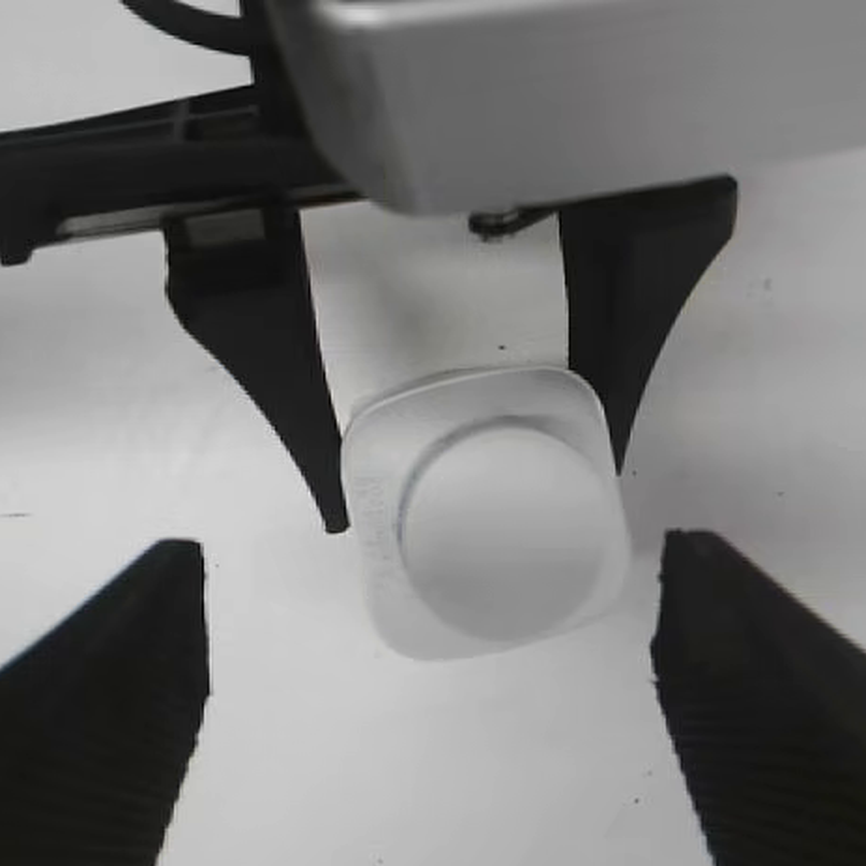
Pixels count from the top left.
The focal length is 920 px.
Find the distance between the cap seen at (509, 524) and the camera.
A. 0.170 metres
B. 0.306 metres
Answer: A. 0.170 metres
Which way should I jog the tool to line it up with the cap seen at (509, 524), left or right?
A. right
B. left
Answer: A. right
